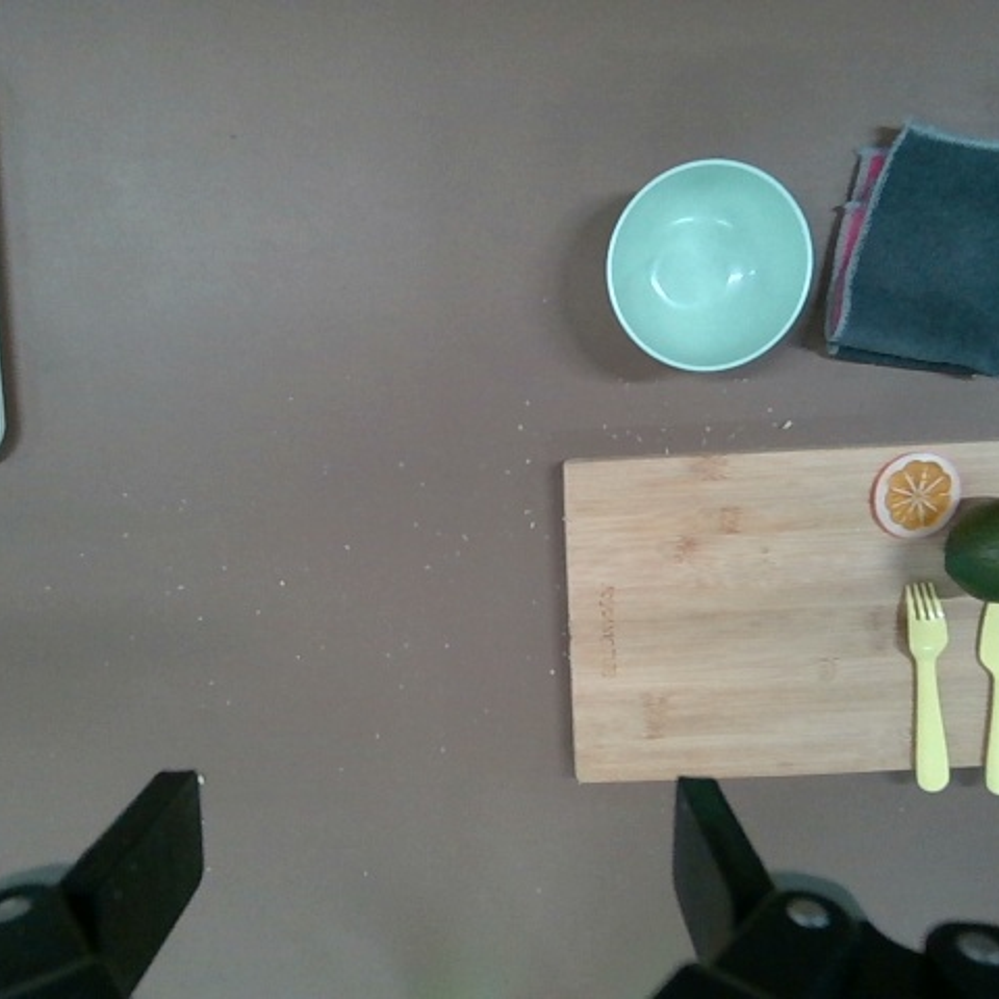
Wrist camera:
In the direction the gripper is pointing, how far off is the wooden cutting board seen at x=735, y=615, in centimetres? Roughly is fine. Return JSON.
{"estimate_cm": 38}
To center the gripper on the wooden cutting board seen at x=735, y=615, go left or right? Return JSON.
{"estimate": "right"}
